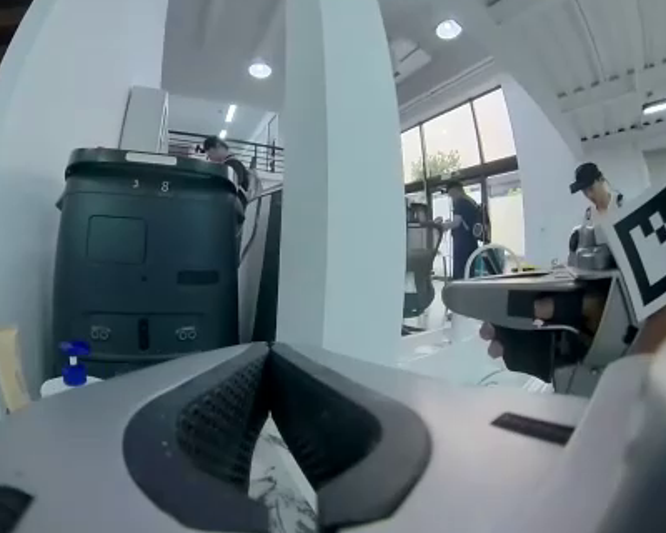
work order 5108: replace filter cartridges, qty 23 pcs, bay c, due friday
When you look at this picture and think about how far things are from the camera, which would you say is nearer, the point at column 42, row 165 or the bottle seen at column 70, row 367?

Between the point at column 42, row 165 and the bottle seen at column 70, row 367, the lens is nearest to the bottle seen at column 70, row 367.

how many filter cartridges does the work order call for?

it calls for 23 pcs.

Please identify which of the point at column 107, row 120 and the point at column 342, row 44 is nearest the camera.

Out of the point at column 107, row 120 and the point at column 342, row 44, closest to the camera is the point at column 342, row 44.

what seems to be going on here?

a few people seem to be working around some equipment indoors, but the exact task isn't clear.

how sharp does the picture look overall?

it's a bit soft and hazy, with the far parts lacking fine detail.

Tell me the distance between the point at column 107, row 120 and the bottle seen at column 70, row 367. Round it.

Taking depth into account, the point at column 107, row 120 and the bottle seen at column 70, row 367 are 145cm apart.

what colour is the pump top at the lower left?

dark blue

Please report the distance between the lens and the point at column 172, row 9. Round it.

The camera is separated from the point at column 172, row 9 by 212cm.

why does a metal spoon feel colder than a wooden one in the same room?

metal conducts heat away from your hand faster than wood does.

